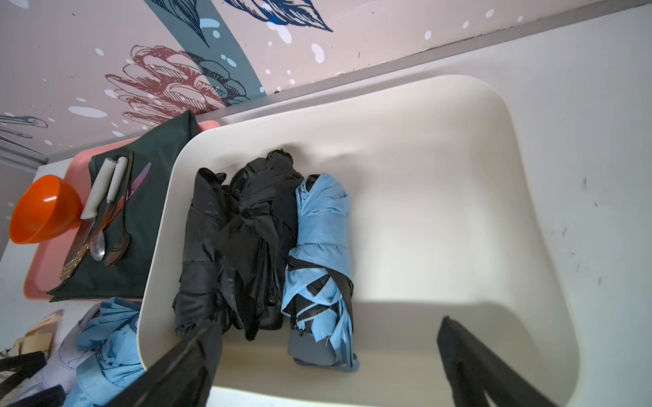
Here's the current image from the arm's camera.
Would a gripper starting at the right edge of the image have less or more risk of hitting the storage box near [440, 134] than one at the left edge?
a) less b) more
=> b)
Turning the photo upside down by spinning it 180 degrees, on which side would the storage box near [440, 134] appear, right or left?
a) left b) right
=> a)
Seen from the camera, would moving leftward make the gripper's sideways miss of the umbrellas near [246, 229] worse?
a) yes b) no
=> b)
